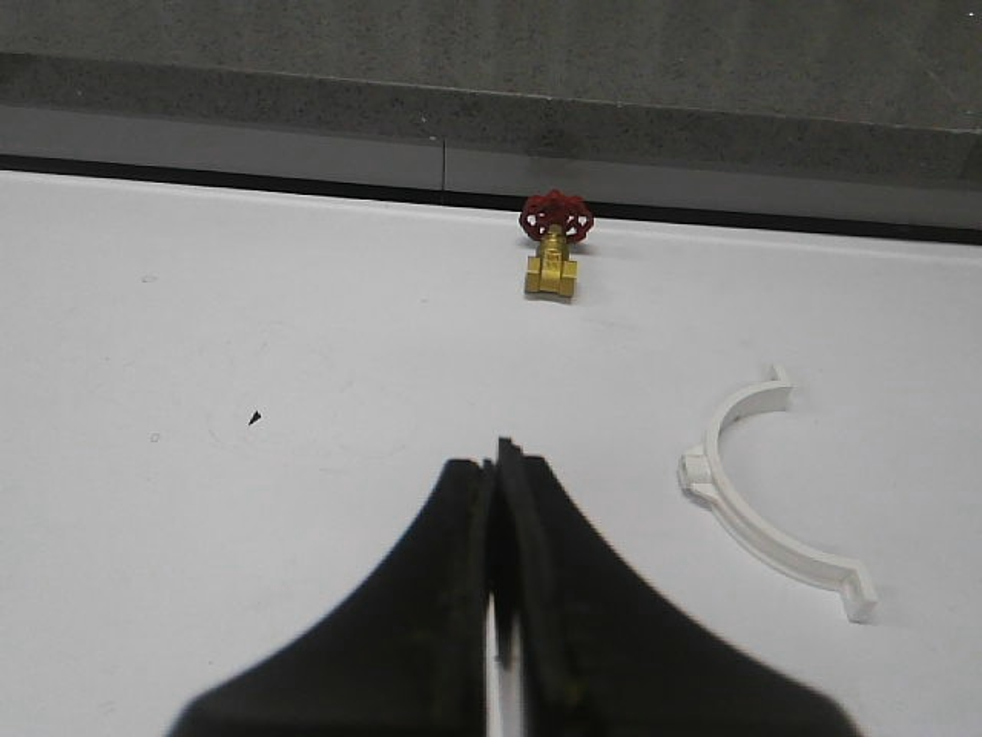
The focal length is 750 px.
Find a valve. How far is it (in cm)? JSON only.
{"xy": [557, 218], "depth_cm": 52.8}
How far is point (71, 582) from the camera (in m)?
0.344
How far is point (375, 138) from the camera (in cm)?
55.8
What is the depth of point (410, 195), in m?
0.593
